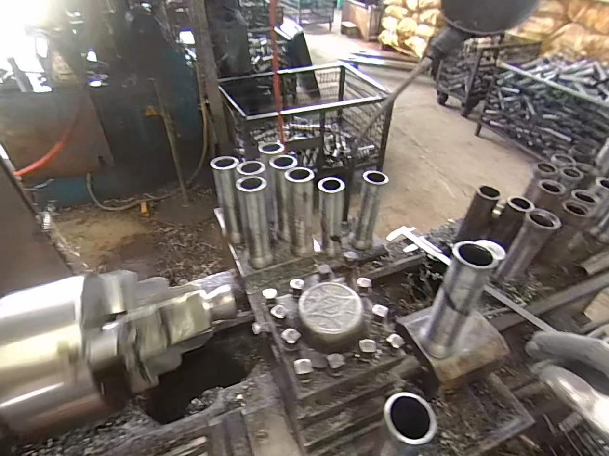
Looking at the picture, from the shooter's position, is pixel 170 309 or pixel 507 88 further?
pixel 507 88

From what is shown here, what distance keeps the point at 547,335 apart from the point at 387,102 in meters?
2.088

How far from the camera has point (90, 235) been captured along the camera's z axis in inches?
83.32

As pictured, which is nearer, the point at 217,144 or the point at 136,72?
the point at 136,72

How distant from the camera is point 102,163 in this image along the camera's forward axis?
2.194m

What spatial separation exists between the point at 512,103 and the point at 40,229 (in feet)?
8.886

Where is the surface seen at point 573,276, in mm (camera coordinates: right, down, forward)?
(626, 114, 807)

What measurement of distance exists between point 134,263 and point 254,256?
59.38 inches

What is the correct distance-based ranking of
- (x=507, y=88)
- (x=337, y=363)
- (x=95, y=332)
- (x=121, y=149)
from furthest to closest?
(x=507, y=88)
(x=121, y=149)
(x=95, y=332)
(x=337, y=363)

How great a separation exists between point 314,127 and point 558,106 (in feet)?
4.845

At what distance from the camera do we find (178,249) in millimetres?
1967

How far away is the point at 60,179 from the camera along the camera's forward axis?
214.8 centimetres

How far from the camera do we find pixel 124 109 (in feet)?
6.812

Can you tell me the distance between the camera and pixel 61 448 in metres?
0.608

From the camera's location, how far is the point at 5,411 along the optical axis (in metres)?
0.396

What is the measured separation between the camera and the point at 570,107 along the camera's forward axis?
1999 mm

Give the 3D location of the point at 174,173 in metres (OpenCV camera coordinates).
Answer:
(-0.832, -0.349, 2.212)

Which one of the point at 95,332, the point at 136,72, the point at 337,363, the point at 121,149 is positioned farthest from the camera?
the point at 121,149

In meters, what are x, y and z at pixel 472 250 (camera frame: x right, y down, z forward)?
(0.211, 0.029, 0.435)

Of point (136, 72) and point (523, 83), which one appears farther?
point (523, 83)

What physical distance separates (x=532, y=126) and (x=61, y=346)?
273.8 cm

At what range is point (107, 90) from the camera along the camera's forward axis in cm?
202.0

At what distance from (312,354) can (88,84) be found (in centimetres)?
217.3
